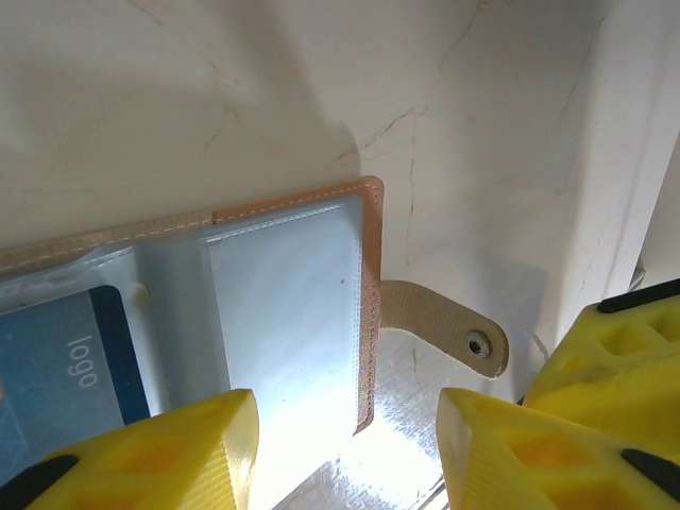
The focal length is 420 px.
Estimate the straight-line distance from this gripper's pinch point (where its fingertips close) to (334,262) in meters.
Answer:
0.04

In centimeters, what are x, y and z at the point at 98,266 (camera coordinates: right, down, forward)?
(-4.7, 0.2, 8.0)

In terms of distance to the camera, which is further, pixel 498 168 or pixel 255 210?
pixel 498 168

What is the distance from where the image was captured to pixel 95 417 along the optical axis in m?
0.09

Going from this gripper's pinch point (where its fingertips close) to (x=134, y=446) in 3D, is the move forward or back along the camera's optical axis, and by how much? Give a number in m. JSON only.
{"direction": "back", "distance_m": 0.024}

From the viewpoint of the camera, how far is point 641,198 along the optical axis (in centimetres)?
40.6

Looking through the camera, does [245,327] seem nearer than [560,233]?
Yes

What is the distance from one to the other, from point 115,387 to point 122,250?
0.096 ft

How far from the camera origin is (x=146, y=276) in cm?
8.7

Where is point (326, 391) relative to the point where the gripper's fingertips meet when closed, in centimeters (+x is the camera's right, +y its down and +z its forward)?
(-0.6, 1.1, 4.5)

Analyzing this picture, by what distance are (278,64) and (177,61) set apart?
2.5cm

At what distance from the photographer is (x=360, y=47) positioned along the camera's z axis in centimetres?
11.7

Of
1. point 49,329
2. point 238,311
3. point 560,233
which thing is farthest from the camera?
point 560,233

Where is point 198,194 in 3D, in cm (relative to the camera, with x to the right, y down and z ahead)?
(-3.3, -1.4, 9.8)

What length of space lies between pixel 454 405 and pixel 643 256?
60.0 cm

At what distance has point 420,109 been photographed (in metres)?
0.14

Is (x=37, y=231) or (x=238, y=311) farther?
(x=238, y=311)

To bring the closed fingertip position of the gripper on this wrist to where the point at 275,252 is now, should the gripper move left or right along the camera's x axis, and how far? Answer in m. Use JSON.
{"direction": "left", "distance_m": 0.018}

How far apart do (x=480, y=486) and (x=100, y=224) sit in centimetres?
8.6

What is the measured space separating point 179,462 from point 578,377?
3.40 inches

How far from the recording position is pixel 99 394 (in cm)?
8.5

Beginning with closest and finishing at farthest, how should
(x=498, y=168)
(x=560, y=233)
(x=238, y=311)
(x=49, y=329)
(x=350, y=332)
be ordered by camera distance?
(x=49, y=329), (x=238, y=311), (x=350, y=332), (x=498, y=168), (x=560, y=233)

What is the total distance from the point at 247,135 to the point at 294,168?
0.02 meters

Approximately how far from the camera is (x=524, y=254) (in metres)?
0.24

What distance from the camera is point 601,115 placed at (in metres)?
0.26

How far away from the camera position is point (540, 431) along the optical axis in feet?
0.23

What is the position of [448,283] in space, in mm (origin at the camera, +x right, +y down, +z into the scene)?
(50, 13, 193)
